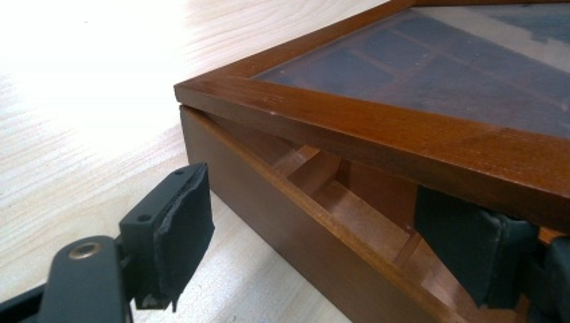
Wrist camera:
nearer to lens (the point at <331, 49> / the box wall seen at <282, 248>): The box wall seen at <282, 248>
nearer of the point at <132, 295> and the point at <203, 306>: The point at <132, 295>
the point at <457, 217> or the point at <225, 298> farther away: The point at <225, 298>
